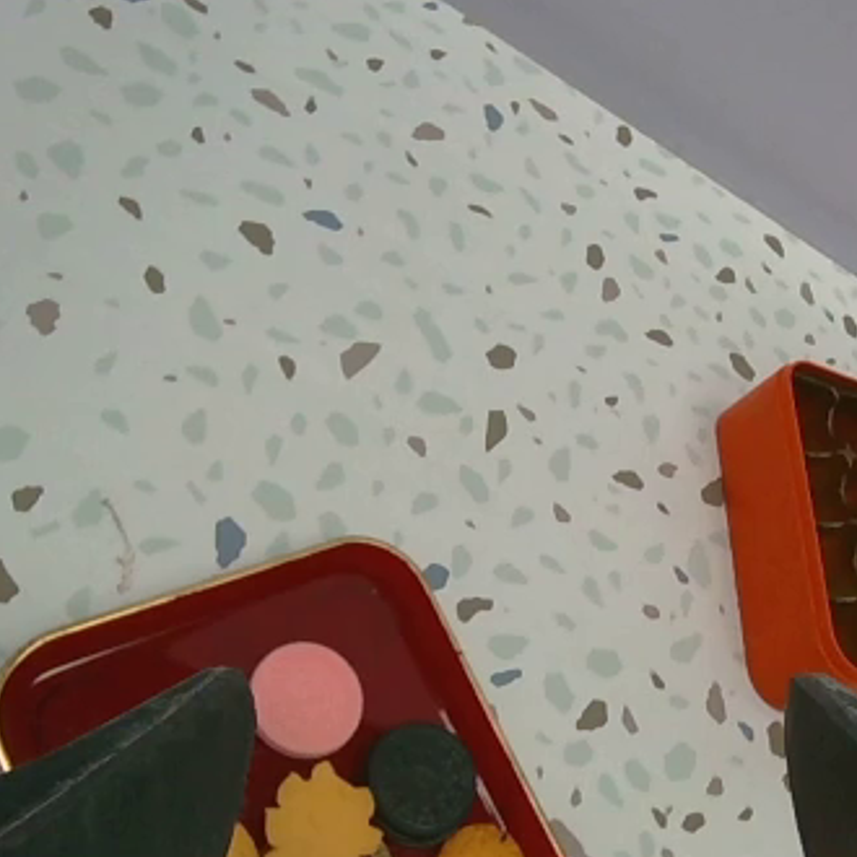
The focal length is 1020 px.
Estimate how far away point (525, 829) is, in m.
0.40
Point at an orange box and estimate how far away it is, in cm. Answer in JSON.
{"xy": [824, 455], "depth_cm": 55.4}
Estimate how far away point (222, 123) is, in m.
0.49
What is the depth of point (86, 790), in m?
0.10
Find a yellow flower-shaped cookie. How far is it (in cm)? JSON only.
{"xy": [323, 834], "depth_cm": 35.9}
